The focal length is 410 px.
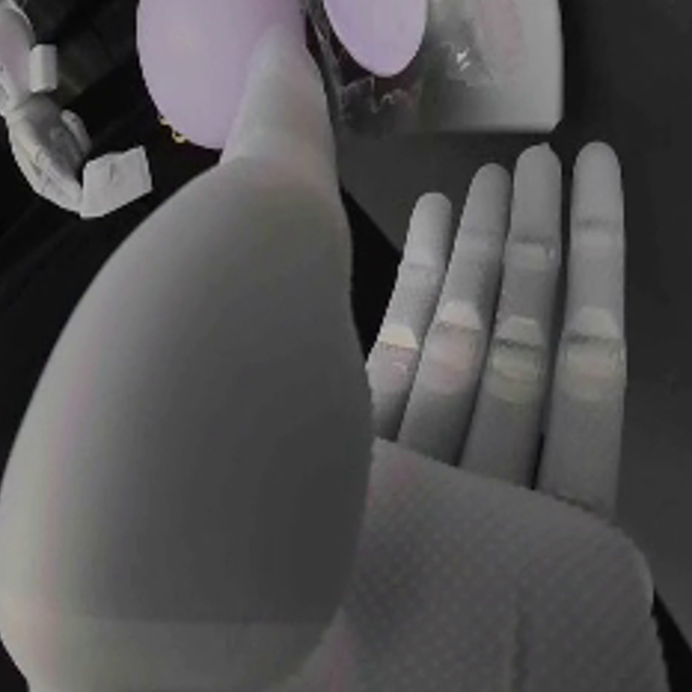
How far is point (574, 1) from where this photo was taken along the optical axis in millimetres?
135

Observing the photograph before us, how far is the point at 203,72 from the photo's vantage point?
26.4 cm

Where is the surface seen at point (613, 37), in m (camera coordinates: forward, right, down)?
(0.132, 0.120, -0.099)

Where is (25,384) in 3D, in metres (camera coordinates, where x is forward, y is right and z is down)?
(0.952, -0.925, 0.134)

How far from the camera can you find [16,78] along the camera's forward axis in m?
0.33

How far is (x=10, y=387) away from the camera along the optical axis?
0.97 metres

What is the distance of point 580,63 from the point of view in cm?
15.4

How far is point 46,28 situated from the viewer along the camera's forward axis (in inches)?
33.26

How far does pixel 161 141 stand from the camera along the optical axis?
104.4cm

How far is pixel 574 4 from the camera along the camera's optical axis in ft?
0.45

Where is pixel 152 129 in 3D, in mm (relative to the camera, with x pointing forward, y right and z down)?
(1085, -606, -533)

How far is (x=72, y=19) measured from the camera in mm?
878
